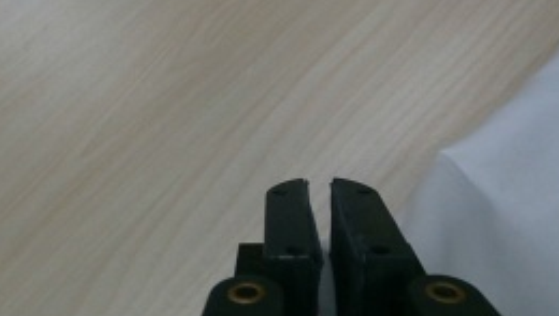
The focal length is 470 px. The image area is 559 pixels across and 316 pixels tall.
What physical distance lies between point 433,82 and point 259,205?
11.6 cm

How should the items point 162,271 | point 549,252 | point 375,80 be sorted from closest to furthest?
1. point 549,252
2. point 162,271
3. point 375,80

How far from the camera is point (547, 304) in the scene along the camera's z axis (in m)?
0.205

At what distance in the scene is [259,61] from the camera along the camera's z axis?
0.279 m

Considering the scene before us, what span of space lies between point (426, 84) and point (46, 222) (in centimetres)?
22.6

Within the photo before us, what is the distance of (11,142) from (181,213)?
4.81 inches

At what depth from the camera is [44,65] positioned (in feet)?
0.994

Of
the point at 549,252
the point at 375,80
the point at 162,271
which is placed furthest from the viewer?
the point at 375,80

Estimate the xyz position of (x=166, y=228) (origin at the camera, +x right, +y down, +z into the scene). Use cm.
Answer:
(-6.1, 3.8, 24.9)

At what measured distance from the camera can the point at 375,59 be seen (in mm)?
268

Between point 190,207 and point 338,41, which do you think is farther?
point 338,41

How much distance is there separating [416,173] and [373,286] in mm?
174

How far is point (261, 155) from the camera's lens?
25.6 cm

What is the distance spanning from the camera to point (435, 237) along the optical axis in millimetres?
217

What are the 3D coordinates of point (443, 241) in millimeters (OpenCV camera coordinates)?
(77, 40, 217)

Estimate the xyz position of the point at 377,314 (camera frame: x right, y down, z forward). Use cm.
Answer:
(1.6, 2.6, 7.6)

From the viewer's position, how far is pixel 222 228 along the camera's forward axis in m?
0.245

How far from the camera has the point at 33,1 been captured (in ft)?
1.066

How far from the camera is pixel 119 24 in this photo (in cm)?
30.5

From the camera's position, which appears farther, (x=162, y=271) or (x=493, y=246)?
(x=162, y=271)

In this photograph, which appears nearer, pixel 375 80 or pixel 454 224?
pixel 454 224

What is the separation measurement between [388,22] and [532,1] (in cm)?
8.0

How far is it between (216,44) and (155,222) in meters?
0.114
